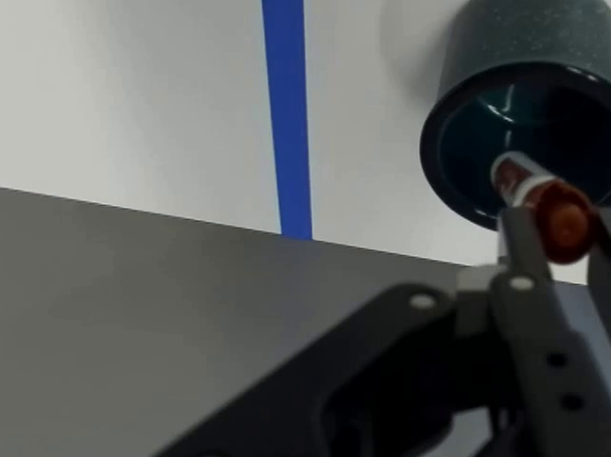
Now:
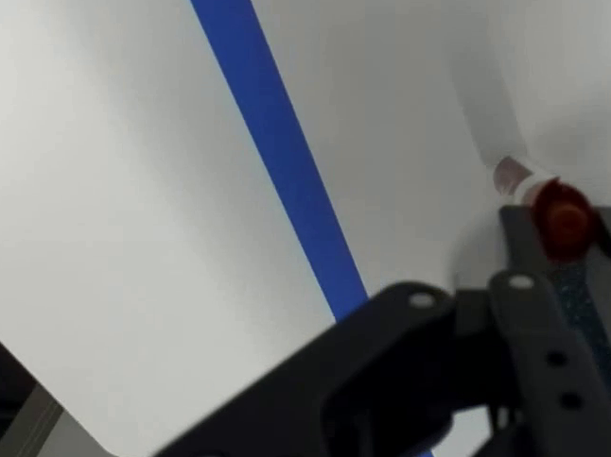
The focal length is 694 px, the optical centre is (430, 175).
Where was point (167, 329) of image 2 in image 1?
[93, 29]
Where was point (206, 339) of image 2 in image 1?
[130, 49]
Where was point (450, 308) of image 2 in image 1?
on the gripper
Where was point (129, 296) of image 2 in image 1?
out of view
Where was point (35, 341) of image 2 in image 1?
out of view
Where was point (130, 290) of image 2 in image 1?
out of view
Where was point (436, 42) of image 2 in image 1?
out of view
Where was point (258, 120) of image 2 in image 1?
out of view
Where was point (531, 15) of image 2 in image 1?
out of view
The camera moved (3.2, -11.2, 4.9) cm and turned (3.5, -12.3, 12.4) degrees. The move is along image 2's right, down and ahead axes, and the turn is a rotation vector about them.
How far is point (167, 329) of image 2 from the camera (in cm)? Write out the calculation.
Match in image 1: (93, 29)
Lens distortion: small
Without the rotation = (93, 29) rotated by (-3.5, 12.3, -12.4) degrees = (246, 136)
Parallax in y = 136 - 329 = -193 px
Pixels from centre = 136 - 175 = -39 px
Depth = (focal length × move down - pixels from centre × move ahead) / parallax = (694 × (-11.2) - (-39) × 4.9) / (-193) = (-7772.8 - (-191.1)) / (-193) = -7581.7 / (-193) = 39.3 cm
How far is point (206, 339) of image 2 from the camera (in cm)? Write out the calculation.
Match in image 1: (130, 49)
Lens distortion: small
Without the rotation = (130, 49) rotated by (-3.5, 12.3, -12.4) degrees = (281, 146)
Parallax in y = 146 - 339 = -193 px
Pixels from centre = 146 - 175 = -29 px
Depth = (focal length × move down - pixels from centre × move ahead) / parallax = (694 × (-11.2) - (-29) × 4.9) / (-193) = (-7772.8 - (-142.1)) / (-193) = -7630.7 / (-193) = 39.5 cm
